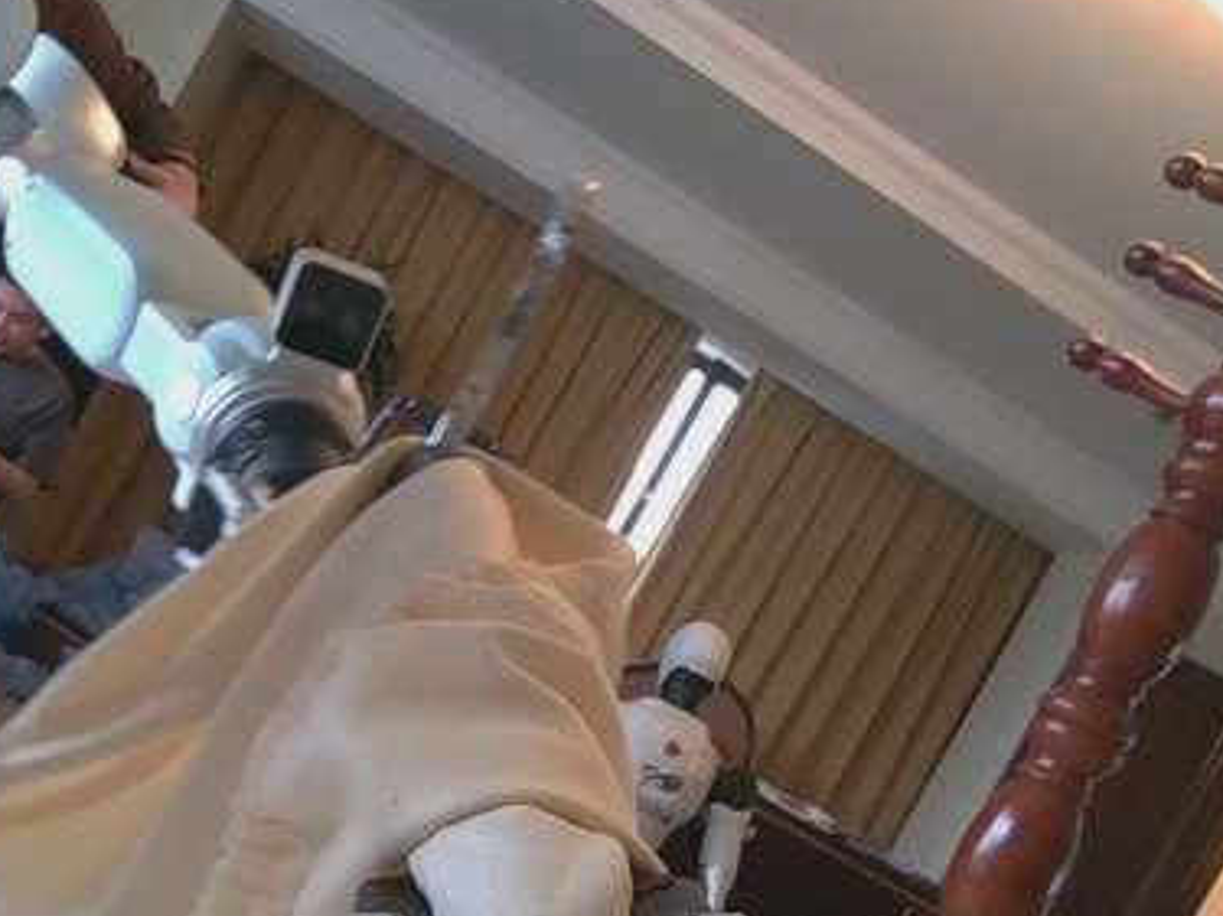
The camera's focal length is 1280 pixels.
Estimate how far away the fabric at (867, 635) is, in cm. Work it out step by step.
Physical span ≈ 153.7 cm
Edges: (676, 524), (972, 697)
Apparent span = √((972 − 676)² + (697 − 524)²) = 343 px
Distance = focal length × physical span ÷ apparent span = 1280 × 153.7 ÷ 343 = 573.6 cm
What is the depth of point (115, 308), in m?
0.631
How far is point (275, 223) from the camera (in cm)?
495.4
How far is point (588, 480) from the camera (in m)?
5.291
